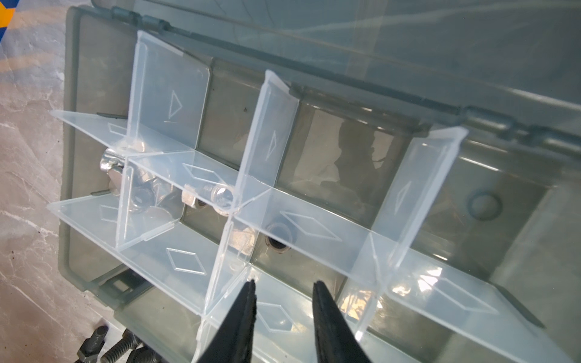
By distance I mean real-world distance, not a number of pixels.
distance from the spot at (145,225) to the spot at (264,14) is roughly 162 millimetres
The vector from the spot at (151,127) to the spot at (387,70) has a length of 145 millimetres.
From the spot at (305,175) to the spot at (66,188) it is 185 millimetres.
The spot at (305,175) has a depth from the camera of 143 millimetres.
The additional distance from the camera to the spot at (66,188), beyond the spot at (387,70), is 39 millimetres.
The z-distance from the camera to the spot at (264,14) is 137 millimetres.
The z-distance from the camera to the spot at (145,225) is 148 millimetres.
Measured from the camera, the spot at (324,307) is 74 millimetres away.
